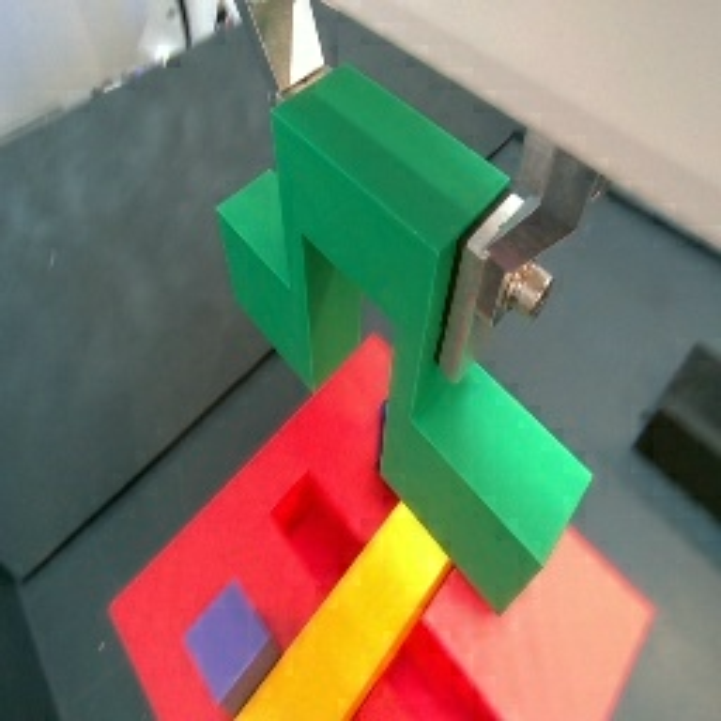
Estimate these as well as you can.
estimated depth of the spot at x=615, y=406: 15.2 inches
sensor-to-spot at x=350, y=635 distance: 9.0 inches
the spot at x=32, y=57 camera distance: 24.7 inches
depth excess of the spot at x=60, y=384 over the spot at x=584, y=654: 3.3 inches
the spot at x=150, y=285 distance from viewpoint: 14.2 inches
